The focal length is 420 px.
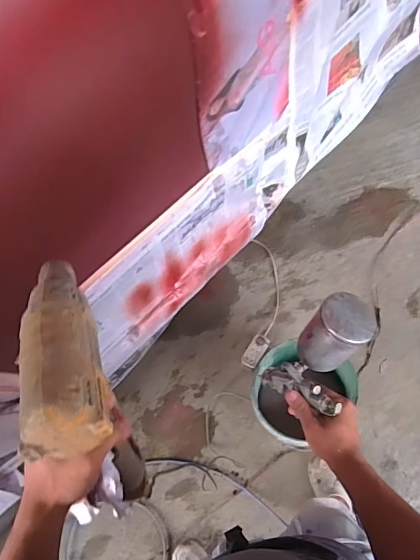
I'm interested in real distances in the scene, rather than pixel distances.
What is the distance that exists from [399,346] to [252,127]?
3.116 feet

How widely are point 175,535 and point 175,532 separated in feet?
0.03

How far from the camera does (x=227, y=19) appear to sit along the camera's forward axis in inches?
33.87

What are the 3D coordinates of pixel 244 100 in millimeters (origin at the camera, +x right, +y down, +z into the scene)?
(86, -399, 1046)

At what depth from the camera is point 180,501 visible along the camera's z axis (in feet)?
4.42

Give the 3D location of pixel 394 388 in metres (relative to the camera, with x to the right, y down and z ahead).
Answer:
(0.671, 0.396, 1.425)

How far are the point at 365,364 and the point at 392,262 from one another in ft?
1.55

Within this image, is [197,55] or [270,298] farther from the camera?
[270,298]

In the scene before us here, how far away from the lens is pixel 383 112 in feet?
6.95

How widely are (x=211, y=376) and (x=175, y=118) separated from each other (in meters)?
0.93

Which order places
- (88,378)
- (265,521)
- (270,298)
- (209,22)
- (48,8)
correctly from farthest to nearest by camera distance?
(270,298)
(265,521)
(209,22)
(48,8)
(88,378)

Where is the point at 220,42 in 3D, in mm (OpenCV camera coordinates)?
(28, -435, 883)

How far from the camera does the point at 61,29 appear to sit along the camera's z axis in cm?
72.4

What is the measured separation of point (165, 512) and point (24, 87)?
1.24 m

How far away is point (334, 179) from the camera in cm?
192.1

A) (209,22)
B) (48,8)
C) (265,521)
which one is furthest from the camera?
(265,521)

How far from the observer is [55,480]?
0.38 m

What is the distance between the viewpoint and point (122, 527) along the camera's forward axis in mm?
1338

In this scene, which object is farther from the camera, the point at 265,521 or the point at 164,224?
the point at 265,521

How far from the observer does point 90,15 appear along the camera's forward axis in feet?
2.40

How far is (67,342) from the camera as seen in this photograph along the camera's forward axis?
0.39 metres

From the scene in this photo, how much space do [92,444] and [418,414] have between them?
1.38 metres
